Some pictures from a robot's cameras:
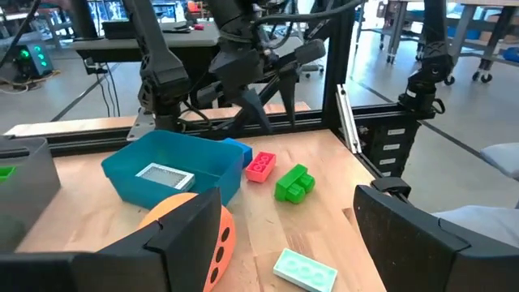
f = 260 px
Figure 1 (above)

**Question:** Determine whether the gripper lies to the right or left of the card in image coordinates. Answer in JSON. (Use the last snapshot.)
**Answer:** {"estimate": "right"}

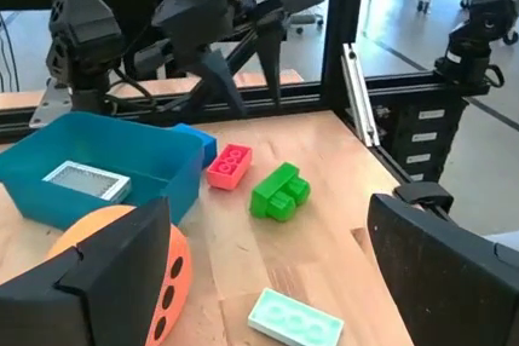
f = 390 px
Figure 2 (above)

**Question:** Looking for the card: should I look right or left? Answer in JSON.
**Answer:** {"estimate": "left"}

